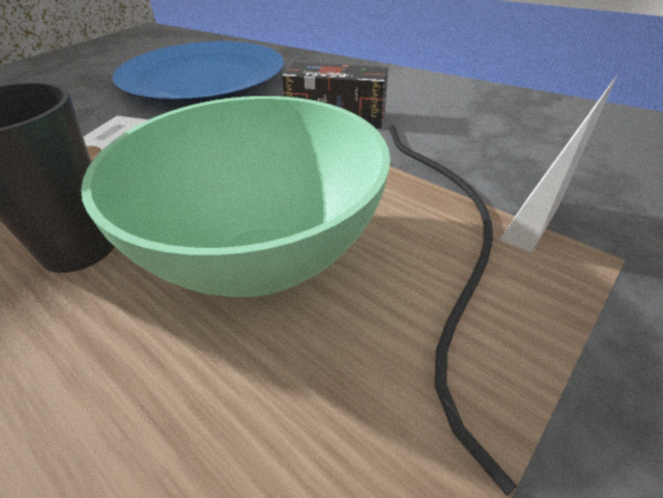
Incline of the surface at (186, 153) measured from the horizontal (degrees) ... 65
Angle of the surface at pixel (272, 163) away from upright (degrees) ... 33
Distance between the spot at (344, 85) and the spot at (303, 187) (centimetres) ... 17.5
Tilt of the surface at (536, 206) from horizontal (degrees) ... 90
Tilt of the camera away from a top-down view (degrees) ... 48
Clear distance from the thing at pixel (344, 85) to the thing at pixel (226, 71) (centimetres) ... 5.2
